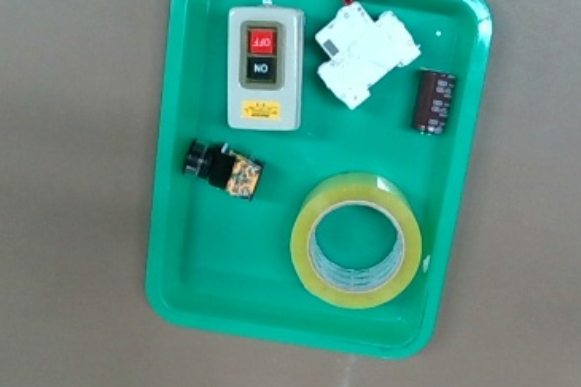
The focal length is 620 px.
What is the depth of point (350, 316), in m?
0.584
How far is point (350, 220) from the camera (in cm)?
56.7
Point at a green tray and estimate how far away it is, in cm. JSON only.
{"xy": [225, 269], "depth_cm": 58.4}
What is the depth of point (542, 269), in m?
0.569
